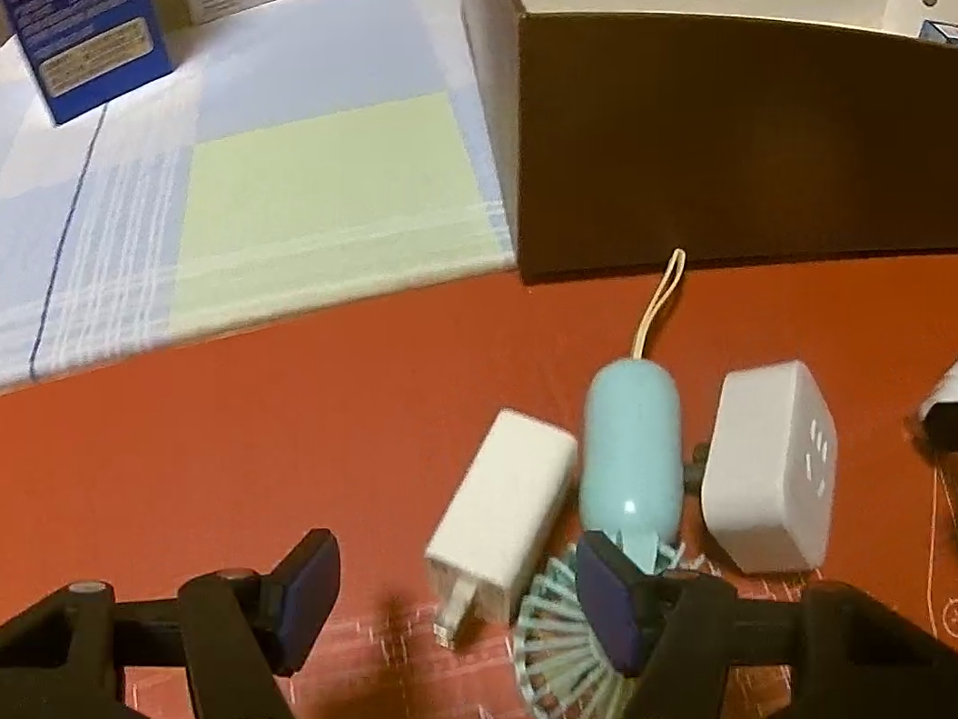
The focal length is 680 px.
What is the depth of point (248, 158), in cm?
33.4
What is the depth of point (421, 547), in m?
0.217
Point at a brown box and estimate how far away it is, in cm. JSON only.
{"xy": [706, 66], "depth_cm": 19.3}
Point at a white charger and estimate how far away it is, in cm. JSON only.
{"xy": [484, 550], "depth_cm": 17.3}
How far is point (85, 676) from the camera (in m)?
0.067
